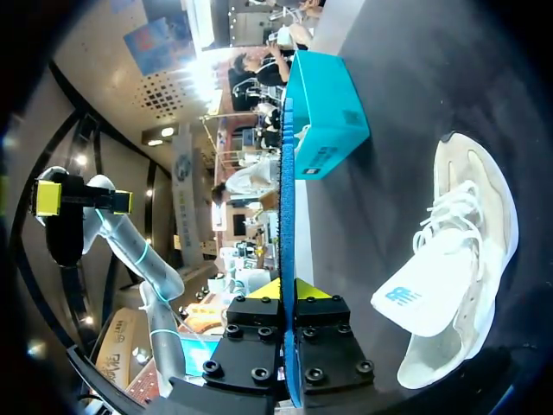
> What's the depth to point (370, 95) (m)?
About 0.32 m
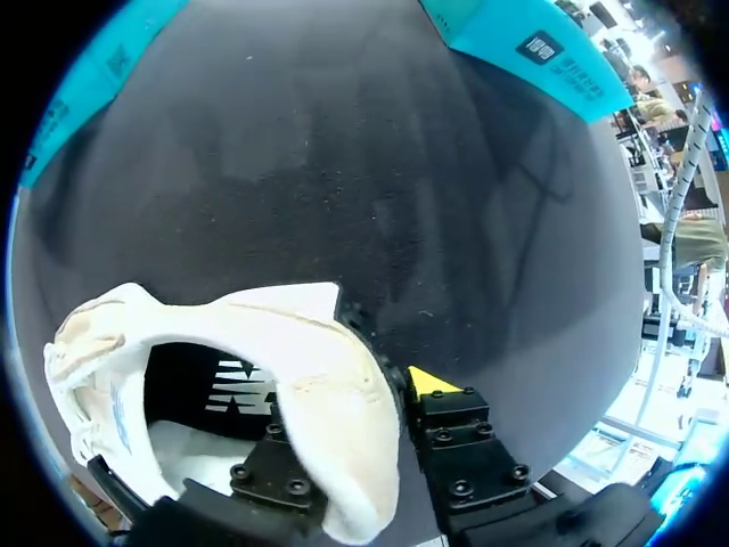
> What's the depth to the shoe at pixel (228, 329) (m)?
About 0.07 m
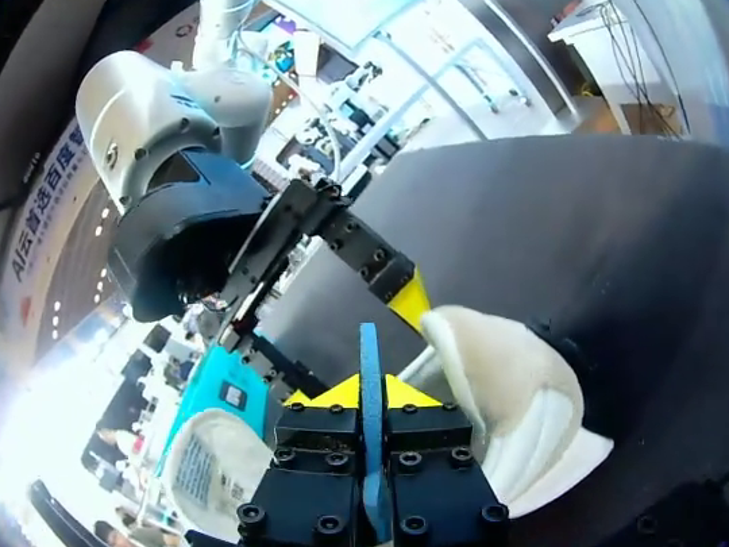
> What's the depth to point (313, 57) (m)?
About 4.03 m
